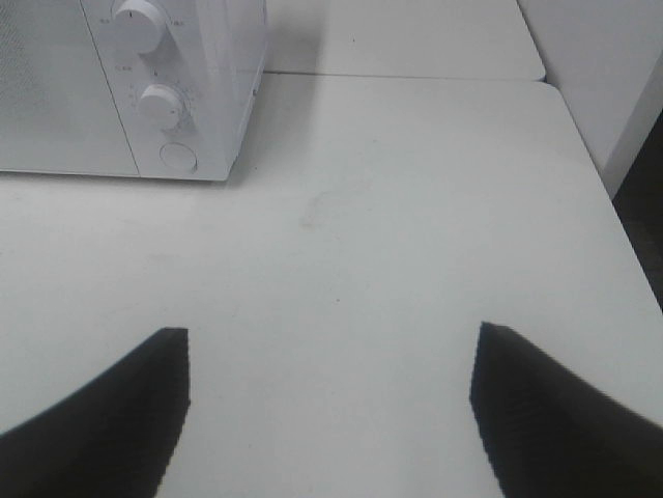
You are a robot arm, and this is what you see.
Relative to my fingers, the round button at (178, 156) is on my left.
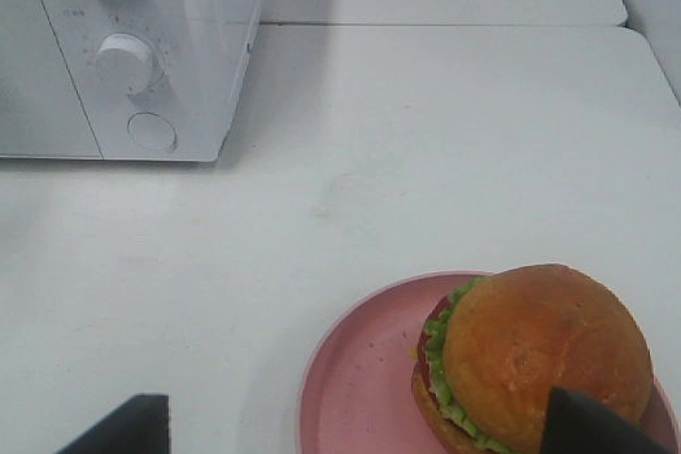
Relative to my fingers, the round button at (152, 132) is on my left.
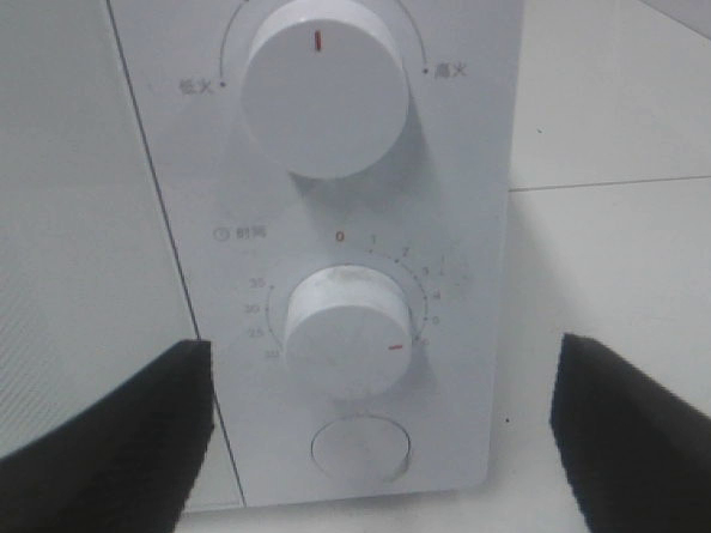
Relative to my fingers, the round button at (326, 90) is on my left.
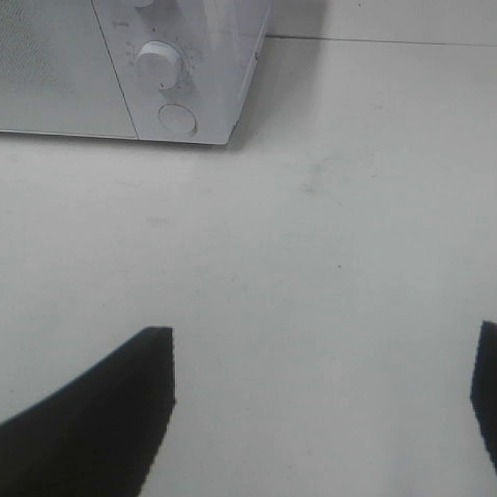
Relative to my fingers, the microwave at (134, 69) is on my left.
